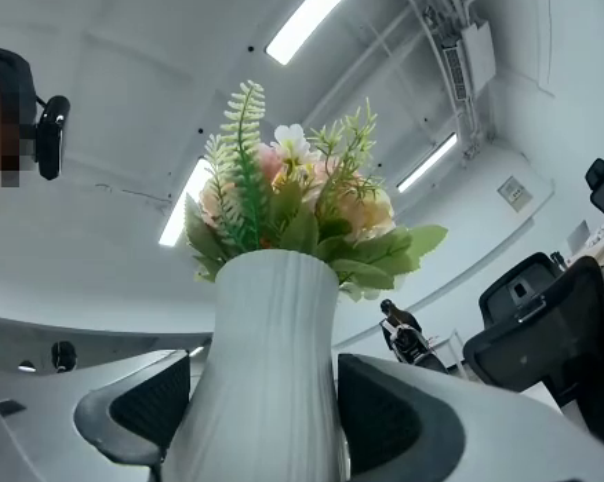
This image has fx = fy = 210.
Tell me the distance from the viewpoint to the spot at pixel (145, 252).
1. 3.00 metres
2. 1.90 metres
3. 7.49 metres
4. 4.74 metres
1.
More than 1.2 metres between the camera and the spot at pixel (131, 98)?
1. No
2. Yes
2.
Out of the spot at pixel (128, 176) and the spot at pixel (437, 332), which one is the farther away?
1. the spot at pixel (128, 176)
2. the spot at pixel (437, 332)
2.
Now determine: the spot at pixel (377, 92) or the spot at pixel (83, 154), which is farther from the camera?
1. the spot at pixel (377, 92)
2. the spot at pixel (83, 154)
1.
